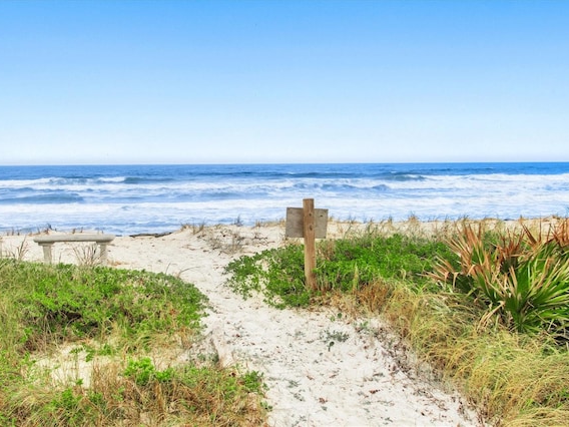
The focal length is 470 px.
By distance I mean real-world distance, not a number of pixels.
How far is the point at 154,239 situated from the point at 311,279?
621cm

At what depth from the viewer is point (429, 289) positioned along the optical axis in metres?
5.81

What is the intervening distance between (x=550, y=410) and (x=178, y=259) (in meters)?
7.03

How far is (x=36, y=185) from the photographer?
34.4 meters

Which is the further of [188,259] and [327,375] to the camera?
[188,259]

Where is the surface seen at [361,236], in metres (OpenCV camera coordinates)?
(1.47, 0.43, 8.94)

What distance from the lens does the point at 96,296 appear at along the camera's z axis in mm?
5464

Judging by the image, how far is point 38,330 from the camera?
499cm

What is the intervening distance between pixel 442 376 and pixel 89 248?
646 centimetres

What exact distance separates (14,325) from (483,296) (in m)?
4.95

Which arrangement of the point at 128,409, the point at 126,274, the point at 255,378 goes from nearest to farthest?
the point at 128,409 < the point at 255,378 < the point at 126,274

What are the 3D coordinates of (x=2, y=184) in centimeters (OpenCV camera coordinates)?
(-2181, -221, 3651)

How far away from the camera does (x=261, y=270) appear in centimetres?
748

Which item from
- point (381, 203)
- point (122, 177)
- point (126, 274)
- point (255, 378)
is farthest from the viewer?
point (122, 177)

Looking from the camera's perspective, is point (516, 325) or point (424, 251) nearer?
point (516, 325)

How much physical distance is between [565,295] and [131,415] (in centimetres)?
413

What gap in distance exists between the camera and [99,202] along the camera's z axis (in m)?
25.6

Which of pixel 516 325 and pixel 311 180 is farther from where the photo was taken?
pixel 311 180

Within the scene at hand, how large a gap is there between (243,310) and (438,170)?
52.2 metres

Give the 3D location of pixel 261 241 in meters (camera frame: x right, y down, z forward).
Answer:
(-0.50, 0.61, 10.34)

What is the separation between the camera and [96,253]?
9.36 m

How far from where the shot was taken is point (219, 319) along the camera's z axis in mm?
5674

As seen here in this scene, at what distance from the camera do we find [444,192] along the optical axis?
3099 centimetres
